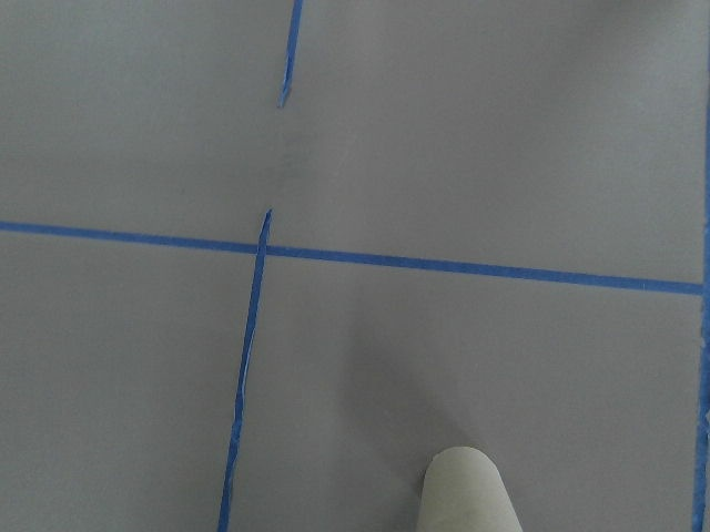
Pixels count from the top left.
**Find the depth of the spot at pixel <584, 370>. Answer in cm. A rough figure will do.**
44 centimetres

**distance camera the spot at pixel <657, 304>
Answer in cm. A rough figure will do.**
44 centimetres

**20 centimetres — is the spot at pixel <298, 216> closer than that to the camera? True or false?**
false

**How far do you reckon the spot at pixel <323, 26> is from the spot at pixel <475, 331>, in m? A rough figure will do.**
0.34 metres

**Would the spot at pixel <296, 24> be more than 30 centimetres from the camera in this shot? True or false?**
true

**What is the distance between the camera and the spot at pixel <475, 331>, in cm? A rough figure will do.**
46 centimetres

